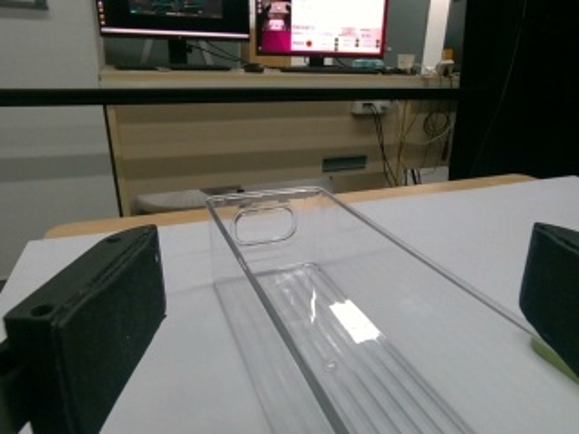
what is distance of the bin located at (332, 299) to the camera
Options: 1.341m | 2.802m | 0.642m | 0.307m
0.307m
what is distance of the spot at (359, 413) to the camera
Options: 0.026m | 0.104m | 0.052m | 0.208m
0.208m
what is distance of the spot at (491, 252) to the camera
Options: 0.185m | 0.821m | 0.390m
0.390m
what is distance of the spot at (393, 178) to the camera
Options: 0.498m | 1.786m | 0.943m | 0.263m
1.786m
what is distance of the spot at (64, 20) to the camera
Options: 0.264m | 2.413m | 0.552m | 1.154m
1.154m
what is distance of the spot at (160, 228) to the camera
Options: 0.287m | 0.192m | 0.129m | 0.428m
0.428m
